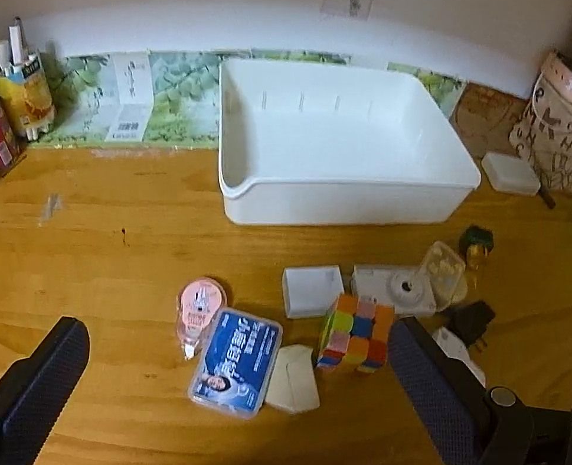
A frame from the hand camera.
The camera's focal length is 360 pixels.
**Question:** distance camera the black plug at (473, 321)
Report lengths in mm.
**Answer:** 351 millimeters

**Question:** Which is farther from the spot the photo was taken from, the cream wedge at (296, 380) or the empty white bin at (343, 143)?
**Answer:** the empty white bin

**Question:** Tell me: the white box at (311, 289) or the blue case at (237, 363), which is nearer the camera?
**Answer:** the blue case

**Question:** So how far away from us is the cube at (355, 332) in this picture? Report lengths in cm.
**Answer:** 29.6 centimeters

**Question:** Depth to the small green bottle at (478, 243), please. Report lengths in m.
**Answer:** 0.407 meters

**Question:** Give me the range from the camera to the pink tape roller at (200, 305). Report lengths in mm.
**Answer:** 328 millimeters

